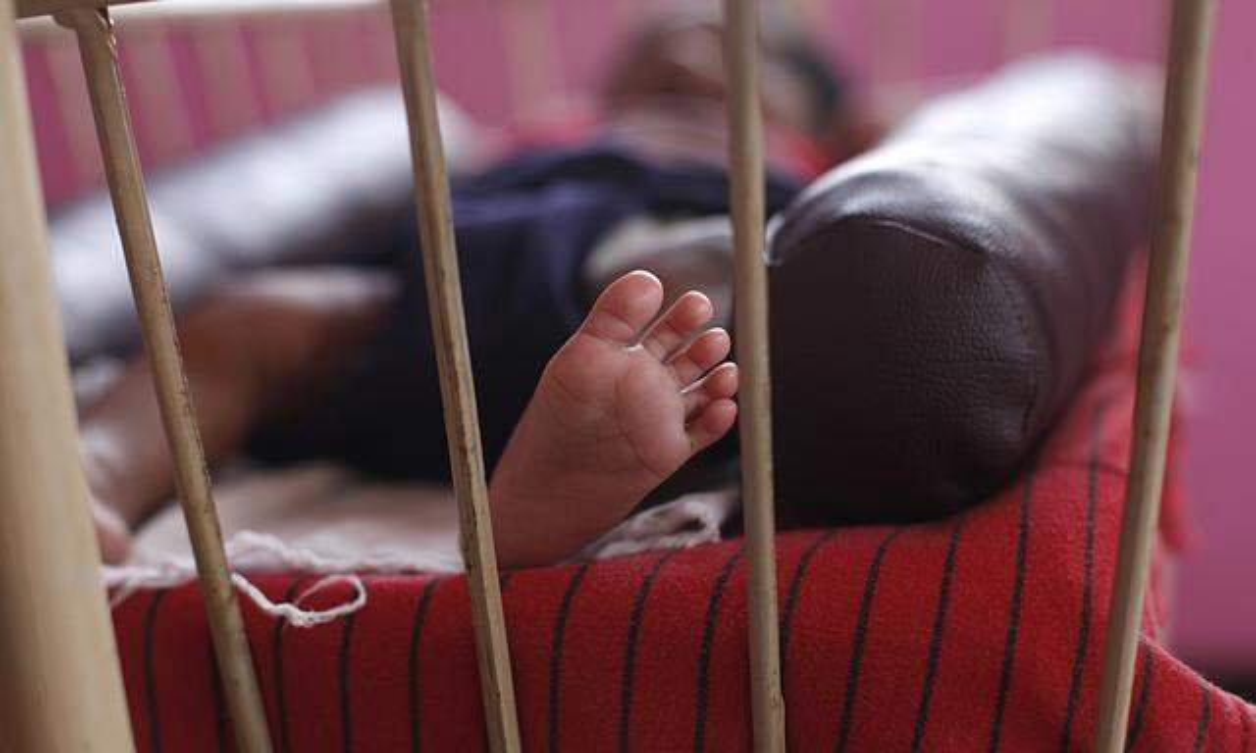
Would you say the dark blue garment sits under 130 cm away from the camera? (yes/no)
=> yes
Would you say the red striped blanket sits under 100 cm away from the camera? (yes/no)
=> yes
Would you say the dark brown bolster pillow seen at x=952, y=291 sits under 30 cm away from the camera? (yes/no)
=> no
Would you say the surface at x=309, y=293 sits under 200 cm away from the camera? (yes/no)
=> yes
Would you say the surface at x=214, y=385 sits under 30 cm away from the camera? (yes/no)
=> no
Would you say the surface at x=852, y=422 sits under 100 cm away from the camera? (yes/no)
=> yes
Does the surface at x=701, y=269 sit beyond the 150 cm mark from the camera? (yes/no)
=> no
